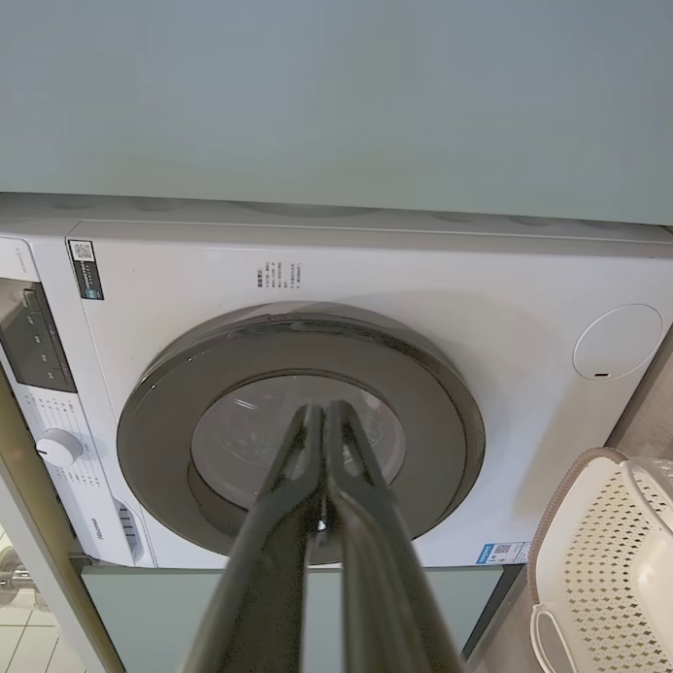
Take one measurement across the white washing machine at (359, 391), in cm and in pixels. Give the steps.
Actual span ≈ 83.7 cm
Edge pixels: (9, 377), (627, 402)
Span in pixels = √((627 - 9)² + (402 - 377)²) = 619 px
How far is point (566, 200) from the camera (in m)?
0.488
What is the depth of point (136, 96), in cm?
42.1
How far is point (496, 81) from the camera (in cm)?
42.5
